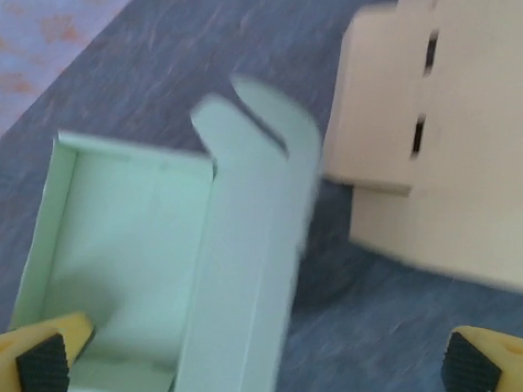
Query: If the gripper swept sideways toward the tan cardboard blank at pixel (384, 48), which of its sides, left or right, would the gripper reach last, as seen from the camera?
Result: Right
Query: Which image direction, left or right, takes a centred tool away from the tan cardboard blank?
Result: Left
Query: Would the paper box at pixel (175, 246) mostly fit inside a crop of the image's right half?
Result: No
